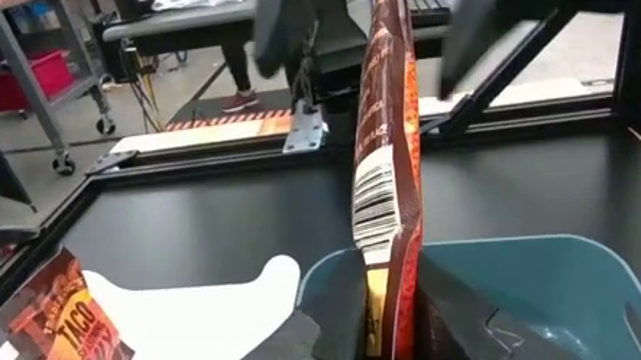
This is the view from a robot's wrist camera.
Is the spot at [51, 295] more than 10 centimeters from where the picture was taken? yes
